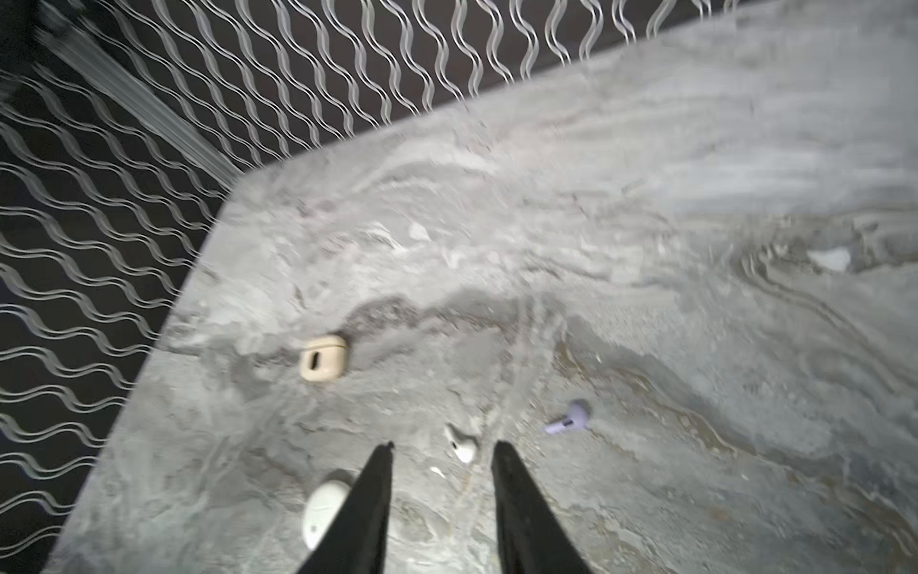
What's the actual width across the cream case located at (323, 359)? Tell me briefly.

Around 5.5cm across.

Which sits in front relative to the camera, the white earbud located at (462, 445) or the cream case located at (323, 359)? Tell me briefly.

The white earbud is closer.

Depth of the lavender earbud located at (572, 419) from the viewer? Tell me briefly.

The depth is 24.1cm.

